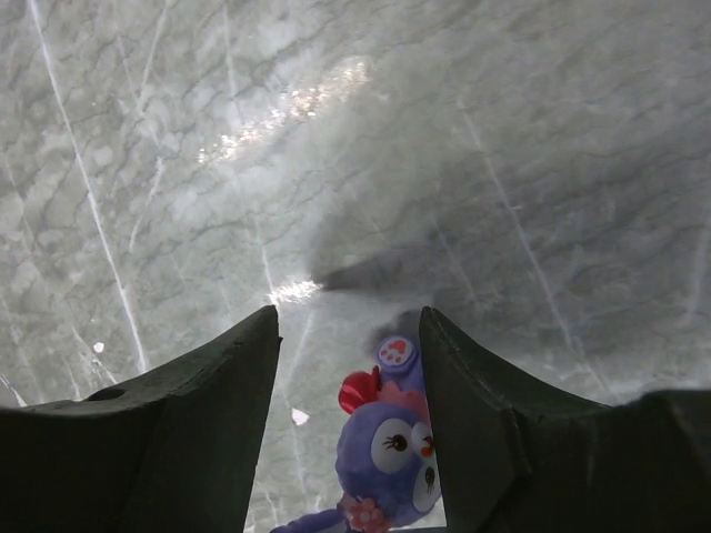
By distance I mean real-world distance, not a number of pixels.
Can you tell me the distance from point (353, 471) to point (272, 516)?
0.136 metres

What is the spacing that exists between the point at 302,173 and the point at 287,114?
2.0 centimetres

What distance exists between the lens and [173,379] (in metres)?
0.085

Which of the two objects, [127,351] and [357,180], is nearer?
[357,180]

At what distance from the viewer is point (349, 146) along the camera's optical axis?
140 mm

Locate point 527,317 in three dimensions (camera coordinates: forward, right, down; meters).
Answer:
(0.147, 0.055, 0.018)

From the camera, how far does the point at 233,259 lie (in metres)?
0.170

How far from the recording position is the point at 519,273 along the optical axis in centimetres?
14.2

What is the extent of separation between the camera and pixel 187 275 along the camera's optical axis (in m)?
0.180

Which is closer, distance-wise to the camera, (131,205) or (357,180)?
(357,180)

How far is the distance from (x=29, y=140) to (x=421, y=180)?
6.29 inches

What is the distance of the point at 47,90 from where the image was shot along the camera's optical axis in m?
0.164

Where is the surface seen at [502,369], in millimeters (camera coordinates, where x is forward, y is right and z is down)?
(92, 29, 22)

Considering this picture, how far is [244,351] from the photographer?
108 mm

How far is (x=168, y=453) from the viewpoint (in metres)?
0.067

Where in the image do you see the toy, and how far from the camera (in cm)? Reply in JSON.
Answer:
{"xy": [391, 450], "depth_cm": 12.5}

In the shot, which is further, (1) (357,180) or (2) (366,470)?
(1) (357,180)

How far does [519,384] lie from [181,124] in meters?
0.138
